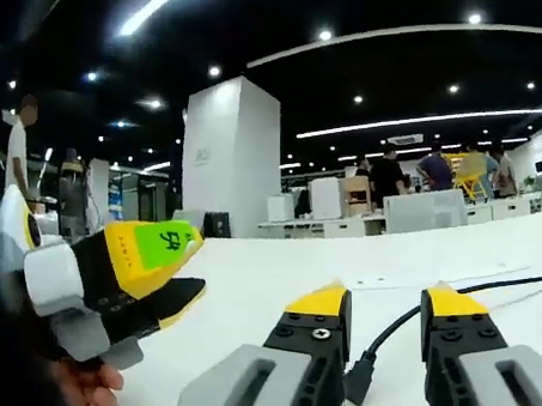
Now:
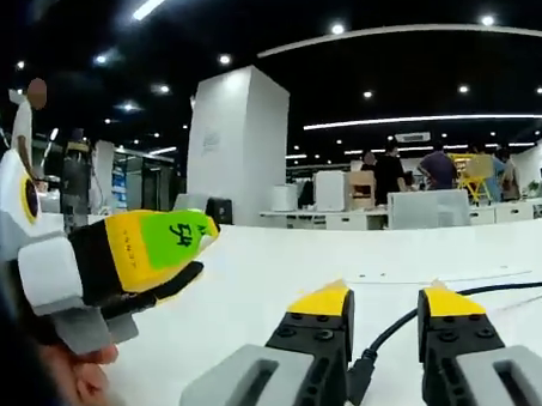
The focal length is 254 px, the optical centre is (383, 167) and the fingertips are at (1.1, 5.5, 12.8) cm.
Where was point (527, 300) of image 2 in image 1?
[526, 295]
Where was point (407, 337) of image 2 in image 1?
[405, 337]
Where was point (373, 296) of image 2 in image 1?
[369, 303]
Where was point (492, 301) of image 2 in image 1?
[492, 298]
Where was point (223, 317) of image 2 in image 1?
[220, 332]
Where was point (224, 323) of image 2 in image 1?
[226, 337]
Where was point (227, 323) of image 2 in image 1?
[229, 336]
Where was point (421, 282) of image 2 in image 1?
[422, 283]
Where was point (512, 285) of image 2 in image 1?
[509, 283]
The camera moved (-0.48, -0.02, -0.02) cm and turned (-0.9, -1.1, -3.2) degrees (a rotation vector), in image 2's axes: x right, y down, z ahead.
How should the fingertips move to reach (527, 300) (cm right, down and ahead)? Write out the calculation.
In image 1: (526, 295)
Lens distortion: too large to triangulate
Depth by eye ≈ 23.7 cm
Right of the camera ≈ 17.1 cm
Down from the camera ≈ 15.8 cm
Offset = (right, down, depth) - fingertips = (17.1, 15.8, 23.7) - (1.1, 5.5, 12.8) = (16.0, 10.3, 10.9) cm
Between the fingers? no
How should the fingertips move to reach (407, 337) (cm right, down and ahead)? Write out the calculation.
In image 1: (405, 337)
Lens distortion: too large to triangulate
Depth by eye ≈ 19.7 cm
Right of the camera ≈ 2.2 cm
Down from the camera ≈ 15.7 cm
Offset = (right, down, depth) - fingertips = (2.2, 15.7, 19.7) - (1.1, 5.5, 12.8) = (1.1, 10.2, 6.9) cm
Between the fingers? no
